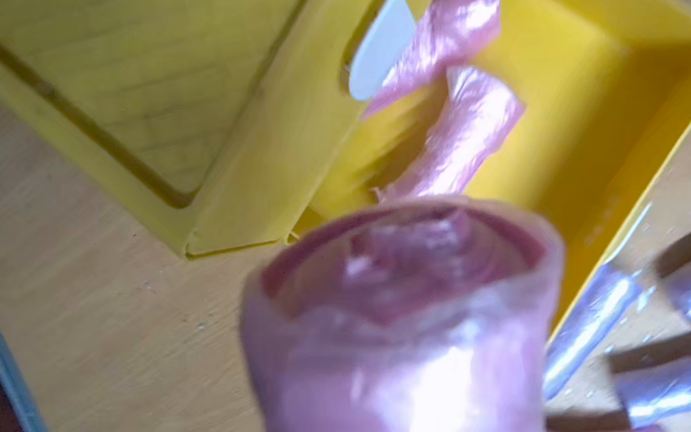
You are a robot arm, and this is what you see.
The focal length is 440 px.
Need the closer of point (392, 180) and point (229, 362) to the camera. point (392, 180)
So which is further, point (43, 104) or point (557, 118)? point (557, 118)
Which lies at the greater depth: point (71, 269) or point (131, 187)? point (71, 269)
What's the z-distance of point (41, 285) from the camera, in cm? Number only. 47.1
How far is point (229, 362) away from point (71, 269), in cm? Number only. 17.8
